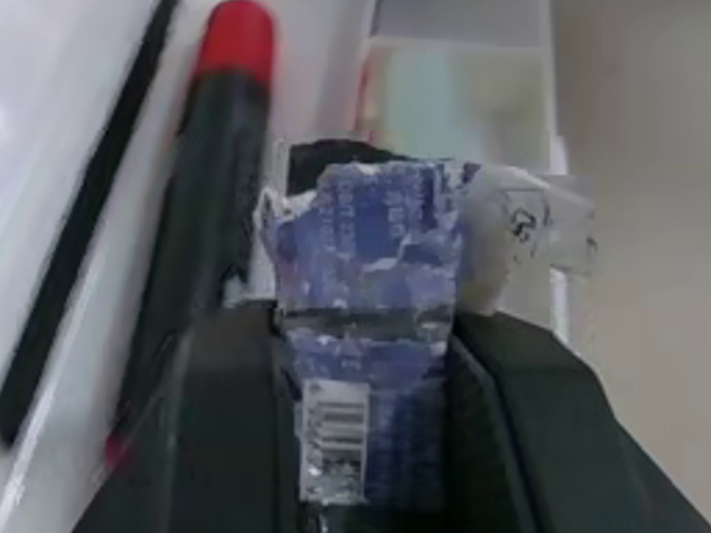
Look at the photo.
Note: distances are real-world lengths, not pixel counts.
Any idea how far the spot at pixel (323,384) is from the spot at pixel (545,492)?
~2.2 centimeters
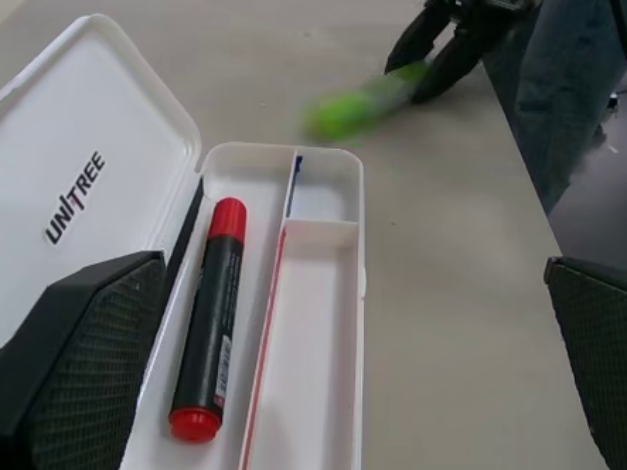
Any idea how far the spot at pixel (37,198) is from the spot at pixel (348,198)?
~15.4 centimeters
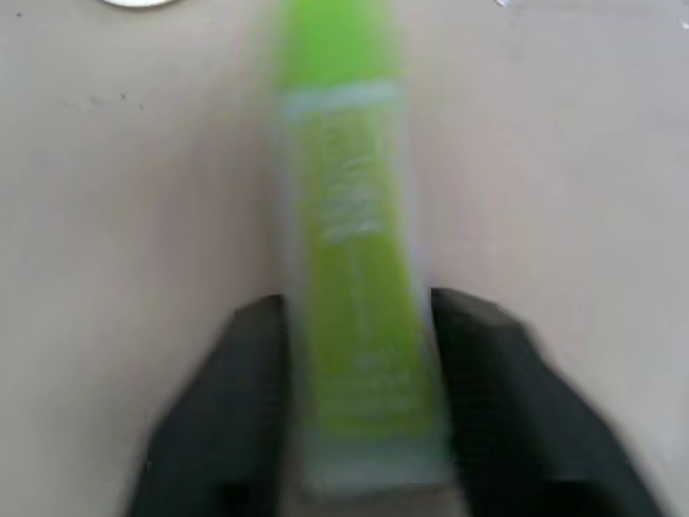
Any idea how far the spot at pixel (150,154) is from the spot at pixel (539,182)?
~8.6 centimeters
